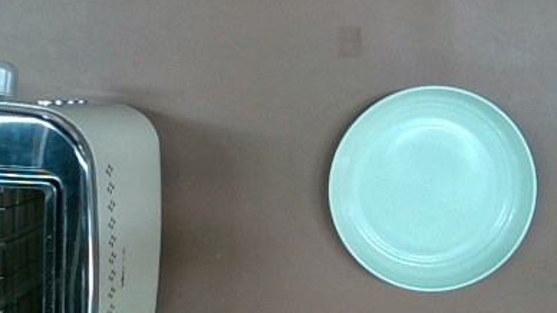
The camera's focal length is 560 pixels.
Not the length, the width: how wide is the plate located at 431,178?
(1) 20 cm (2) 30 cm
1
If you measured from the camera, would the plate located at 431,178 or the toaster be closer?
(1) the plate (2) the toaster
2
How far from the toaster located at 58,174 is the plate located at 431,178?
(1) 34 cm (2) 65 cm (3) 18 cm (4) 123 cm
1
